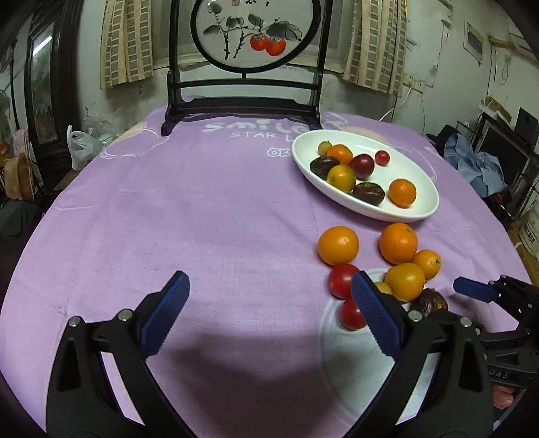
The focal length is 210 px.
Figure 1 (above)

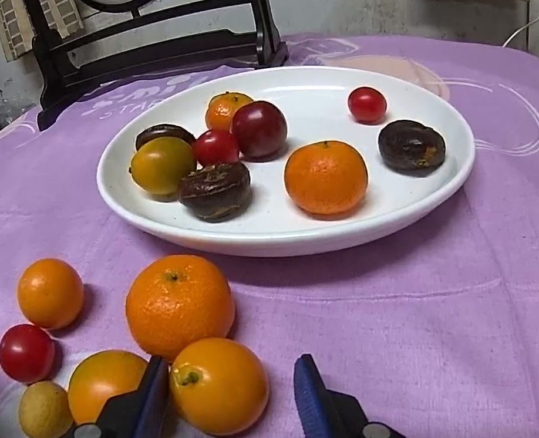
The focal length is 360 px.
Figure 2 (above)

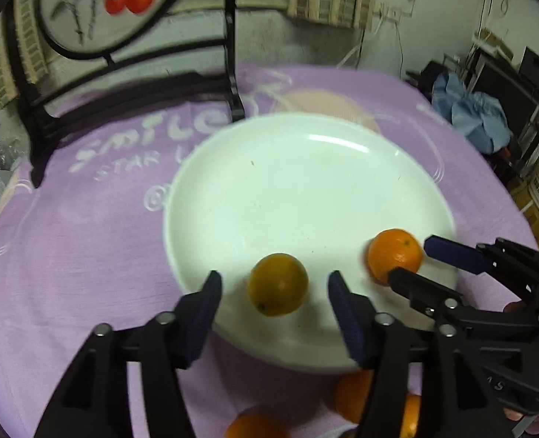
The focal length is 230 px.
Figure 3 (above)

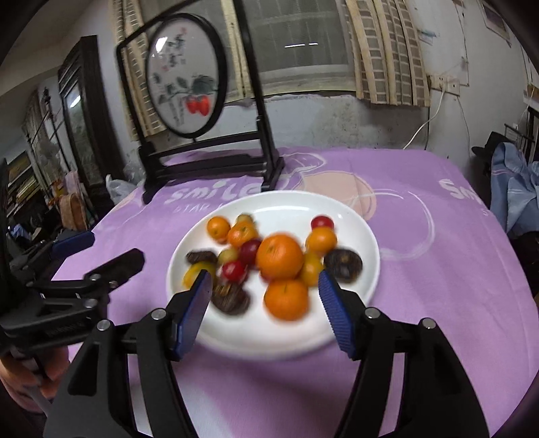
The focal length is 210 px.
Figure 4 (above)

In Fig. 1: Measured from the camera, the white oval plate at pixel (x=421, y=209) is 25.0 cm away.
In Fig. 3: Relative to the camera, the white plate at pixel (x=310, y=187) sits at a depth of 21.6 cm.
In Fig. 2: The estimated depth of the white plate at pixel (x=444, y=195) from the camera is 15.3 cm.
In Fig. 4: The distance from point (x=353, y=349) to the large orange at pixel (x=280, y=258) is 12.0 cm.
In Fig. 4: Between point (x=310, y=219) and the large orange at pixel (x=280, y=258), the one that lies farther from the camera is point (x=310, y=219).
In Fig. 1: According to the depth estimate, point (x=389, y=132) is 48.5 cm from the camera.
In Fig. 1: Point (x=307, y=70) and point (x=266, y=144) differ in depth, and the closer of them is point (x=266, y=144).
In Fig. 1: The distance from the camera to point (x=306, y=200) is 25.5 cm.
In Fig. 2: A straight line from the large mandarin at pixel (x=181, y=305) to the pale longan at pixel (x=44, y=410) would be 7.4 cm long.
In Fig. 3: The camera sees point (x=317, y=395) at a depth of 11.7 cm.
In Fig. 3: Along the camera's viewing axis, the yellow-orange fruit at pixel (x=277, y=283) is 12.2 cm out.
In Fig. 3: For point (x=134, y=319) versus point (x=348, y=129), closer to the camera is point (x=134, y=319).
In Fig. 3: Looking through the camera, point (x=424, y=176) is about 20.1 cm away.
